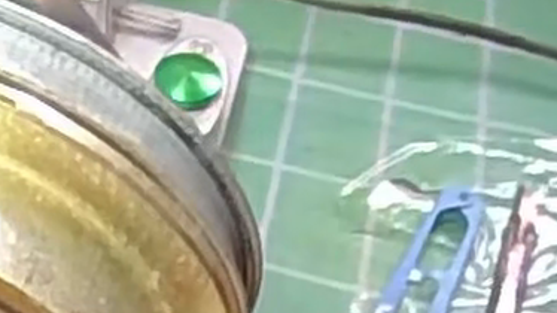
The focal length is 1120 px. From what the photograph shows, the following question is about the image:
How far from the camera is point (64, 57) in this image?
0.178 metres

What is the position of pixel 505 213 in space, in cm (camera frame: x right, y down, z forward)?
(8.5, 2.2, 42.7)

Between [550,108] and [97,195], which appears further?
[550,108]

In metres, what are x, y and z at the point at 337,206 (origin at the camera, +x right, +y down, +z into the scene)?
(0.022, 0.019, 0.426)

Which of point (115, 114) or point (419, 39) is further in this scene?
point (419, 39)

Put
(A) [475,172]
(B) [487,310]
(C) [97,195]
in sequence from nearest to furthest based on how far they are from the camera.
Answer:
(C) [97,195], (B) [487,310], (A) [475,172]

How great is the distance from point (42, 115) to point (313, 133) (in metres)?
0.283

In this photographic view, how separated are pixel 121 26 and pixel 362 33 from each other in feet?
0.374

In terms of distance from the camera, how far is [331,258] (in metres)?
0.410

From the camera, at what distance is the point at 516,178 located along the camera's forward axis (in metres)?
0.451

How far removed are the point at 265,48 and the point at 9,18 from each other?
0.304m

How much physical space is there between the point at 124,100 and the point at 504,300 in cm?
25.9

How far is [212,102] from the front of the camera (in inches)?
15.18

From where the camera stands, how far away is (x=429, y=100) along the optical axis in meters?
0.473

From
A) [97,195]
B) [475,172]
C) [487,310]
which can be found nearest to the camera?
[97,195]

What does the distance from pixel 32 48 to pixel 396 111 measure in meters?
0.301

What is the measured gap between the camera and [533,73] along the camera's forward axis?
1.593ft

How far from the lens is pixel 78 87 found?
177 millimetres

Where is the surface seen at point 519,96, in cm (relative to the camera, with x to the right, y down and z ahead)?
(10.1, -2.5, 48.3)

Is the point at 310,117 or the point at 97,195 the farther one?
the point at 310,117

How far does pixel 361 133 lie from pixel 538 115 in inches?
3.17

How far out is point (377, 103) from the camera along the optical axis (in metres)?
0.465
